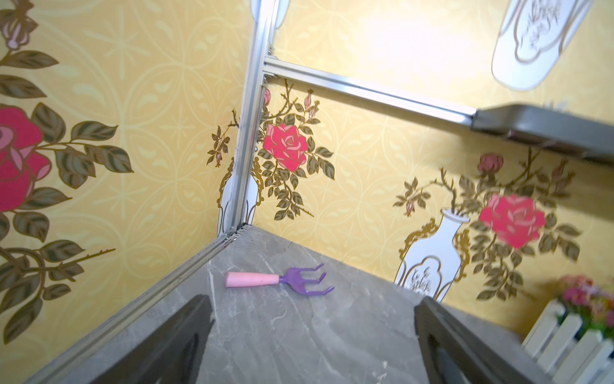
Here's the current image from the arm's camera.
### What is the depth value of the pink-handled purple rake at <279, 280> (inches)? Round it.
17

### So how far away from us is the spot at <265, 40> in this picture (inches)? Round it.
20

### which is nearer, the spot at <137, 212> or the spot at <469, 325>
spot at <137, 212>

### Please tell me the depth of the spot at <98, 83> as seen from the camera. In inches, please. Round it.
10

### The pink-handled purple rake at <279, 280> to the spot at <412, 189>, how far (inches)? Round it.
14

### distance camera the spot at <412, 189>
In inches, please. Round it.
21

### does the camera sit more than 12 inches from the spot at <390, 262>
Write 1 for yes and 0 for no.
1

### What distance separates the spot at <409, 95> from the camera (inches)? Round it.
18

